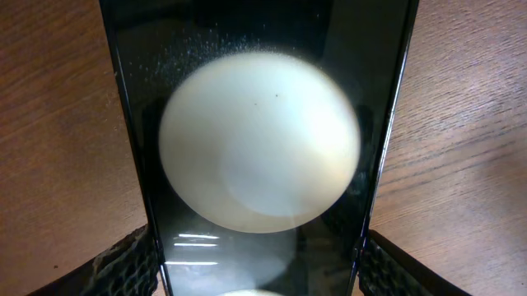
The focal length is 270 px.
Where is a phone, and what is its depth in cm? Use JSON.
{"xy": [347, 35], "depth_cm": 6.4}
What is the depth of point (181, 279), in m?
0.10
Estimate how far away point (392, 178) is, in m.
0.20
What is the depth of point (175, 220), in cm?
8.5
